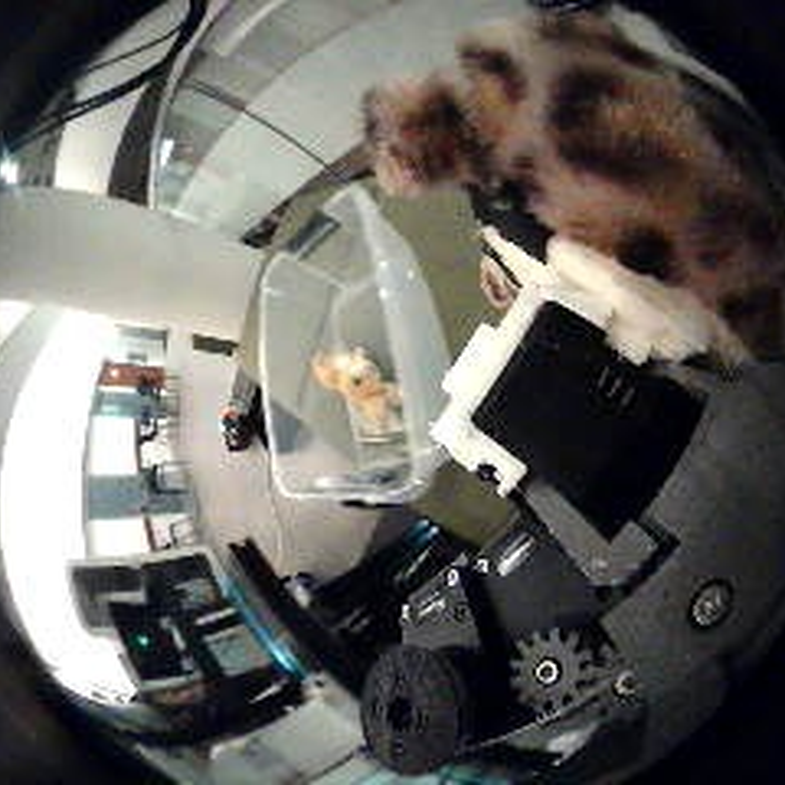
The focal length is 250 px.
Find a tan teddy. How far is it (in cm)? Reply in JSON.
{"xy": [348, 374], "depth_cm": 43.0}
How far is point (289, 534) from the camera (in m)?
1.42
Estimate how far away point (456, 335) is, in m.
0.41
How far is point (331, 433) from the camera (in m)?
0.49
